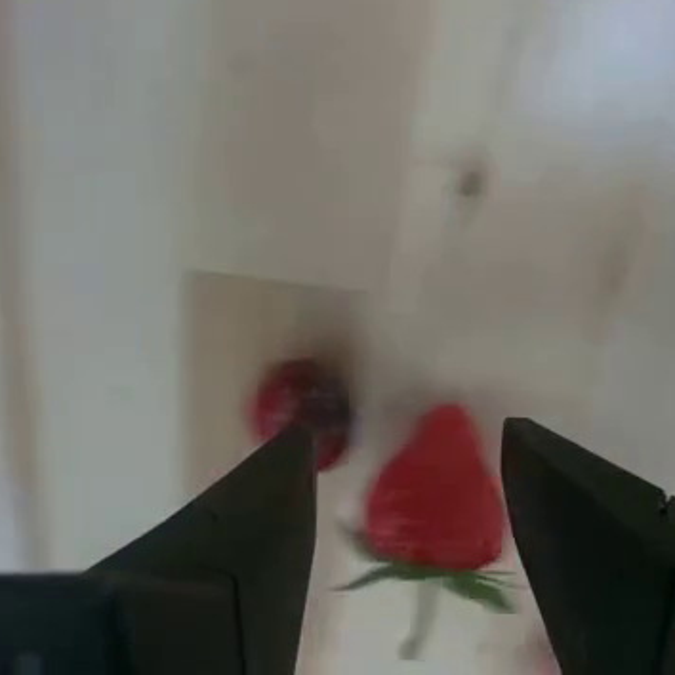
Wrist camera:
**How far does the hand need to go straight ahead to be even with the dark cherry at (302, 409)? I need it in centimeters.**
2.1 cm

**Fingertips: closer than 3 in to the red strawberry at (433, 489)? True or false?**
true

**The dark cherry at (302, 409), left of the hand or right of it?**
left

